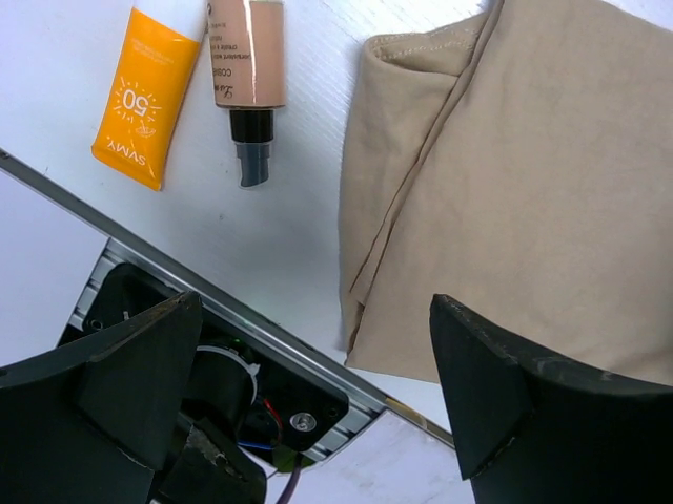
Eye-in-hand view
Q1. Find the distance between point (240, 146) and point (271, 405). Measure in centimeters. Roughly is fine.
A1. approximately 20 centimeters

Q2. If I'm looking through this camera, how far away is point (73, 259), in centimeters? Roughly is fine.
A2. approximately 28 centimeters

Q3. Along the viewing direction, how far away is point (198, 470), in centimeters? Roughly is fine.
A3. approximately 19 centimeters

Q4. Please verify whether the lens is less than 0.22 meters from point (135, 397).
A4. yes

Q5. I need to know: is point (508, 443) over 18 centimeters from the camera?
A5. no

